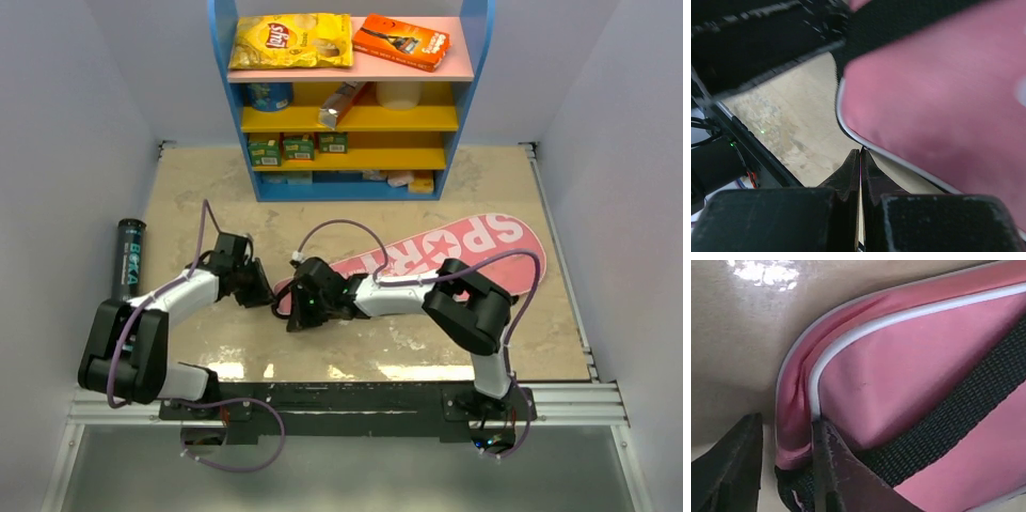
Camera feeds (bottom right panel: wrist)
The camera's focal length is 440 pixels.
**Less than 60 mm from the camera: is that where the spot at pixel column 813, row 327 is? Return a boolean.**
False

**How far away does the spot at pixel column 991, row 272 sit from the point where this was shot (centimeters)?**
It's 14.7 cm away.

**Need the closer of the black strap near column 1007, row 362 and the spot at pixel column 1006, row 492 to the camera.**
The black strap near column 1007, row 362 is the nearer one.

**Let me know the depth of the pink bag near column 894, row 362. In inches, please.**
It's 5.5 in away.

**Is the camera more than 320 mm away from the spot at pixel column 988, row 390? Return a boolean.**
False

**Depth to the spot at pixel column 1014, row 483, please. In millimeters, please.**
The spot at pixel column 1014, row 483 sits about 190 mm away.

